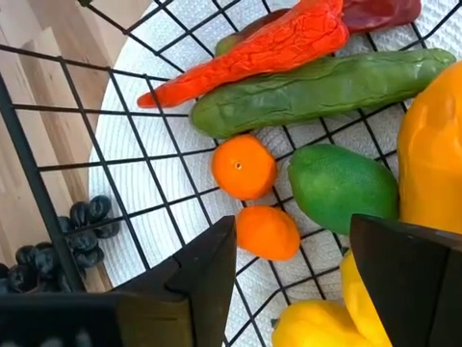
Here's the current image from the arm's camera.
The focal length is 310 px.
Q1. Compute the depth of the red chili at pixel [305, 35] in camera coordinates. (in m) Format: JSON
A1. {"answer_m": 0.155}

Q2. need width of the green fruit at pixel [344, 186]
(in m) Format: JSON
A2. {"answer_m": 0.058}

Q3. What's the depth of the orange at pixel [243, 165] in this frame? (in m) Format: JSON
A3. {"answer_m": 0.193}

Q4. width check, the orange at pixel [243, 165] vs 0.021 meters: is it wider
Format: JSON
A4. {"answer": true}

